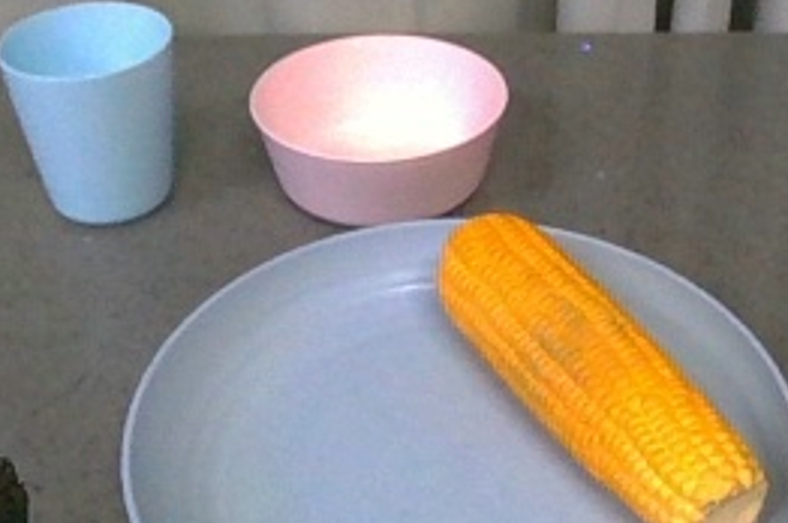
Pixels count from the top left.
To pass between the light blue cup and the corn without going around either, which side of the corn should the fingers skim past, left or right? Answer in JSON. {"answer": "left"}
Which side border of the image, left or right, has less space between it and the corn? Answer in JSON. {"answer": "right"}
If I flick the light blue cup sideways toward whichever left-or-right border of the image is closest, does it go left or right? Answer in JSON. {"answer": "left"}
